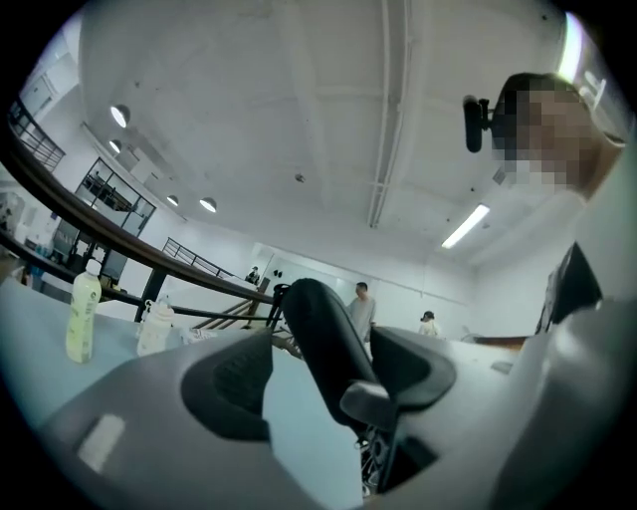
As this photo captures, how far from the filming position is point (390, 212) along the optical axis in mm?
3176

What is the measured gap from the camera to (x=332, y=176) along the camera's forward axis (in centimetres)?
308.1

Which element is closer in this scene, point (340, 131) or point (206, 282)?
point (206, 282)

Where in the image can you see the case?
(318,339)

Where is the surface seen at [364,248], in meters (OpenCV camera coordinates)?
(1.057, -0.136, 3.633)

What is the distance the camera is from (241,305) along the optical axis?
10.036 ft

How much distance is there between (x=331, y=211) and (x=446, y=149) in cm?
305.4

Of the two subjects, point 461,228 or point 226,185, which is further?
point 226,185

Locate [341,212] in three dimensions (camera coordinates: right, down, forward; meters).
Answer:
(0.554, -1.166, 4.108)

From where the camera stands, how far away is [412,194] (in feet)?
8.407

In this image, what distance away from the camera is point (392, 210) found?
3.172 meters

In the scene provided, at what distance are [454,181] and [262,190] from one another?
4849 millimetres

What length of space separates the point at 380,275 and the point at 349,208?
1.897m

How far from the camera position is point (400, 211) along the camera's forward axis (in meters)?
3.090

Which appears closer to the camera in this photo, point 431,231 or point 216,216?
point 431,231

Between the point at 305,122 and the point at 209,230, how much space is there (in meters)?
5.177

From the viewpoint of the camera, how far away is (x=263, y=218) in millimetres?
4407

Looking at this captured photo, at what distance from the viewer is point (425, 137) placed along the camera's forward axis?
157.7 cm
